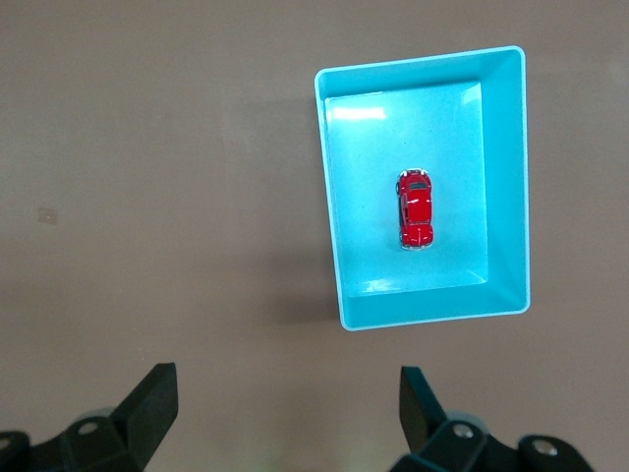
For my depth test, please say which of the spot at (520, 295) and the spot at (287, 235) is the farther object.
spot at (287, 235)
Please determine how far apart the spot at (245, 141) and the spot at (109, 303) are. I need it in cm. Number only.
33.3
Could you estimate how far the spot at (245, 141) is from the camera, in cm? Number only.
54.9
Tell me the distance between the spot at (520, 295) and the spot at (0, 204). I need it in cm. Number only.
75.7
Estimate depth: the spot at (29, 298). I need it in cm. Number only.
59.6
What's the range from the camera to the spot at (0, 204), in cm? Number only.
57.2
